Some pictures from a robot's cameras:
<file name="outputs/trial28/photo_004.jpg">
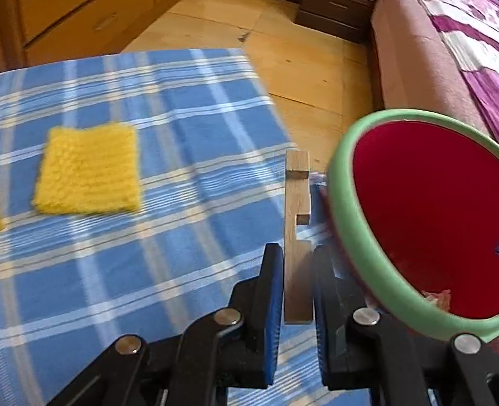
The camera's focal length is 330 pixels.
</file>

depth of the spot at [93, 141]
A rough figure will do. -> ~9 in
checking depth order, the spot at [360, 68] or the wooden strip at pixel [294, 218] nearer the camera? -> the wooden strip at pixel [294, 218]
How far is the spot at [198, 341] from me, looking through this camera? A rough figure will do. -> ~3 in
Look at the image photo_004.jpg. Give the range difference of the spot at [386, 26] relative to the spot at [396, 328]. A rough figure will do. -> ~44 in
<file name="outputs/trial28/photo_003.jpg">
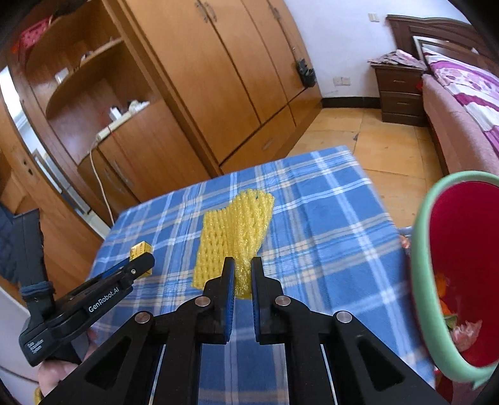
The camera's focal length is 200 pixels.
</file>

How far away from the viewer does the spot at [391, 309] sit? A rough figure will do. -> ~5 in
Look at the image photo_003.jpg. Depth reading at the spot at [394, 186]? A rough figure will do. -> ~34 in
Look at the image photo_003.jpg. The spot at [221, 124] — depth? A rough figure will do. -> ~34 in
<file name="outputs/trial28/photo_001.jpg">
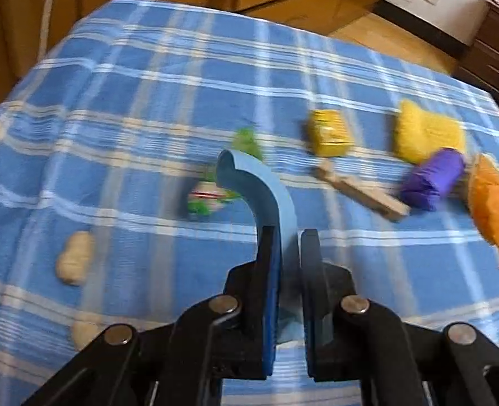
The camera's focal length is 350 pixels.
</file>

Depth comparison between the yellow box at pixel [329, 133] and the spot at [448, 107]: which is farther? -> the spot at [448, 107]
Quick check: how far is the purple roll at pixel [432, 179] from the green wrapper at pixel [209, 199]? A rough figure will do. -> ~7 in
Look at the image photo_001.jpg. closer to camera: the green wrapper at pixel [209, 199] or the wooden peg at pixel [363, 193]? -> the green wrapper
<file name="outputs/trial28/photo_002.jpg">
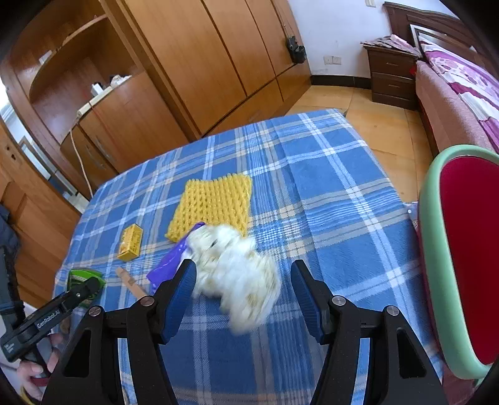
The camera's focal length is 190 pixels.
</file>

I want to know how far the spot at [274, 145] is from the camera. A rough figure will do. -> ~9 in
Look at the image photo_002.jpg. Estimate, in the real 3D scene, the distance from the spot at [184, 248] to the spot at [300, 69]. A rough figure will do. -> ~75 in
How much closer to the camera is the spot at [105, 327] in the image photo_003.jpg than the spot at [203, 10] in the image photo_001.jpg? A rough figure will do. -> 7 in
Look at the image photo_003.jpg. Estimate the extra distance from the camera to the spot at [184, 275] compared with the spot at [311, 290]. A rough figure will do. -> ~3 in
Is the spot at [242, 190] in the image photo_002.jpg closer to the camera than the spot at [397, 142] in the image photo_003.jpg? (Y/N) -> Y
